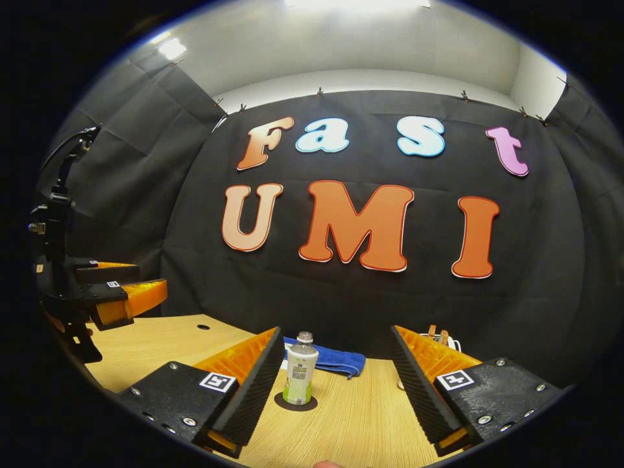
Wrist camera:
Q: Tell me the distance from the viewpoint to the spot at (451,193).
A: I'd say 53.4 centimetres.
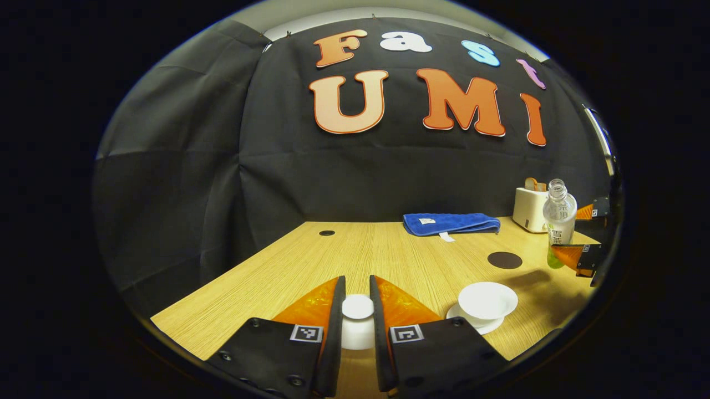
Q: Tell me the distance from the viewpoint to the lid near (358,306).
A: I'd say 10.2 centimetres.
